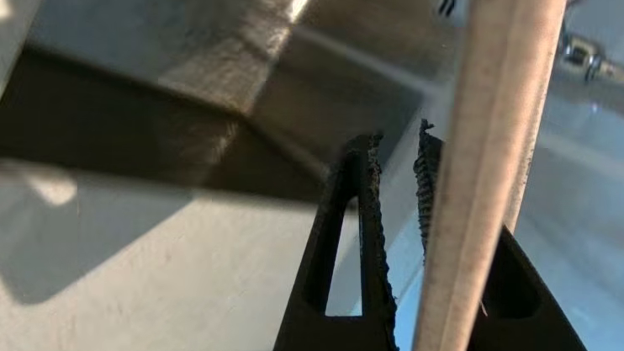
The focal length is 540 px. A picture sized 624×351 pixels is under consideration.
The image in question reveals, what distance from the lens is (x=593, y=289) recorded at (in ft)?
1.836

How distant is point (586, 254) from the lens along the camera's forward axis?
0.567 m

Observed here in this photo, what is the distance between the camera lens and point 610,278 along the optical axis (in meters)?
0.554

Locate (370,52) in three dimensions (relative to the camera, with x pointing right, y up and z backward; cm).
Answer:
(6.6, 14.0, -61.4)

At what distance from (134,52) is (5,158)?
0.277 metres

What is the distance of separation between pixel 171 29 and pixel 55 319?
0.314m

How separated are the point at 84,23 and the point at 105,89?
0.056m

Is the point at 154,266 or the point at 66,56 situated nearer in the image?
the point at 154,266

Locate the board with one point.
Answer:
[506,77]

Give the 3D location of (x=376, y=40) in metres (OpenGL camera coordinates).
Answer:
(0.073, 0.153, -0.611)

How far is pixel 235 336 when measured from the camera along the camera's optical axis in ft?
1.575

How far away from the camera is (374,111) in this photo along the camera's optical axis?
1.953 ft

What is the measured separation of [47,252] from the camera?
0.298 metres

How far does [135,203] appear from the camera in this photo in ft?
1.071

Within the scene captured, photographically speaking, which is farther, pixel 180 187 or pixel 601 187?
pixel 601 187

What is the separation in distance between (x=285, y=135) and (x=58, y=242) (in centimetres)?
37.0

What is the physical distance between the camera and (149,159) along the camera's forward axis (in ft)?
1.258
